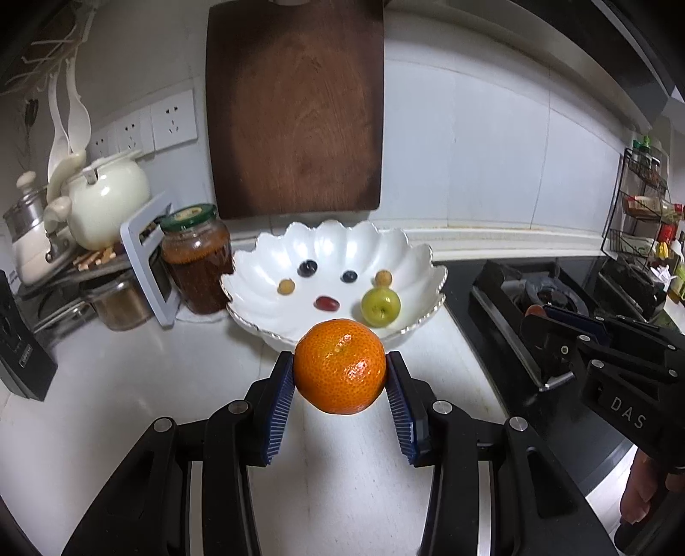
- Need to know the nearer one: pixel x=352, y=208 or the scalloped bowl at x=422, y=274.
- the scalloped bowl at x=422, y=274
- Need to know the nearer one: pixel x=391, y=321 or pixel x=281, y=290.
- pixel x=391, y=321
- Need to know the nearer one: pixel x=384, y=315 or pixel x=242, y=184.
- pixel x=384, y=315
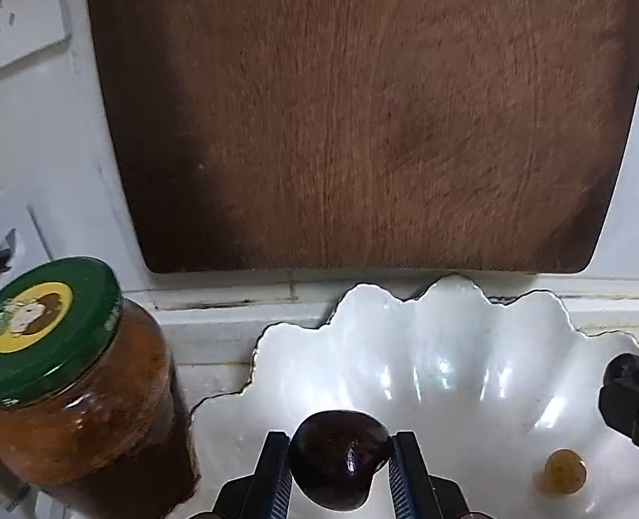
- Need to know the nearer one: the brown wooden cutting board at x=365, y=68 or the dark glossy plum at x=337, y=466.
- the dark glossy plum
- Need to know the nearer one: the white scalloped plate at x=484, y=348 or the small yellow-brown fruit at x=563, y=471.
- the small yellow-brown fruit
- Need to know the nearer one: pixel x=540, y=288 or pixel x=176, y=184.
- pixel x=176, y=184
